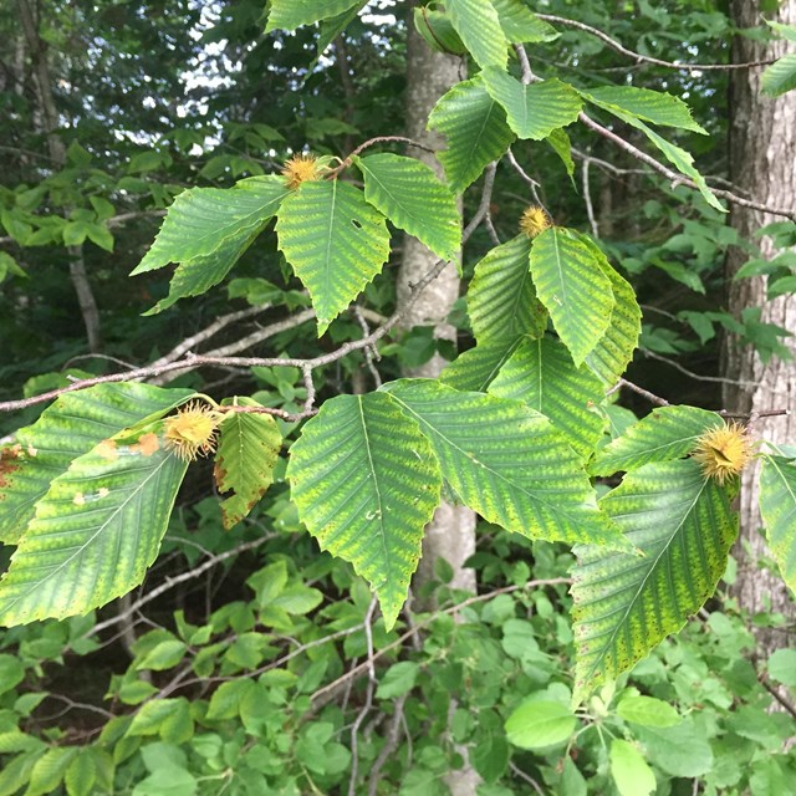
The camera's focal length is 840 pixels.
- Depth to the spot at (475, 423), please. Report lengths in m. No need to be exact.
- 0.29 m
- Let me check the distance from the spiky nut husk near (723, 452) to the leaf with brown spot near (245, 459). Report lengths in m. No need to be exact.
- 0.18 m
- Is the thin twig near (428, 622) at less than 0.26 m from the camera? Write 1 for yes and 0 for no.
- 0
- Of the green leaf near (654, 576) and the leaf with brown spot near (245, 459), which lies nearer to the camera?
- The green leaf
